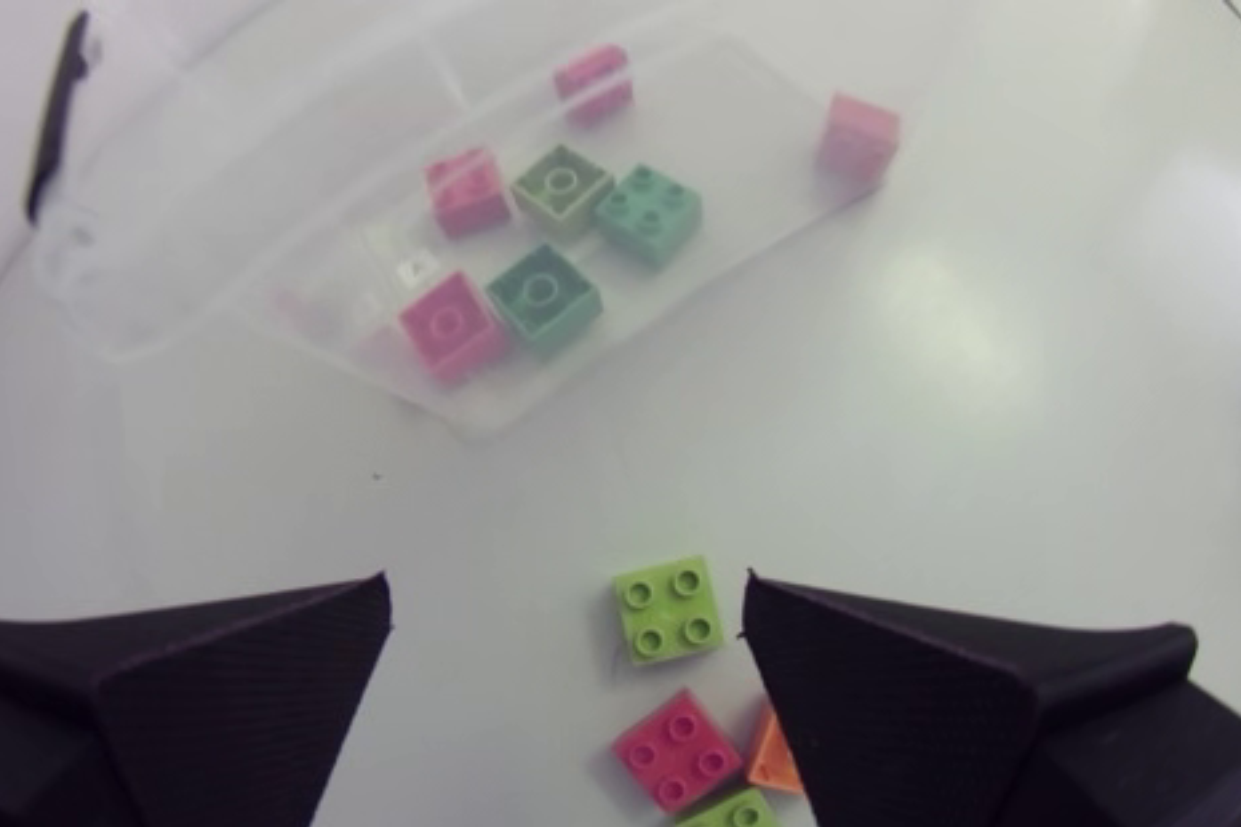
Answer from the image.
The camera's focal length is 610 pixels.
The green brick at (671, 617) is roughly 3.1 cm across.
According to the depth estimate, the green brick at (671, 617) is 18.9 cm from the camera.
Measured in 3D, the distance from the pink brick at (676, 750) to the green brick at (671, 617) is 4.5 cm.
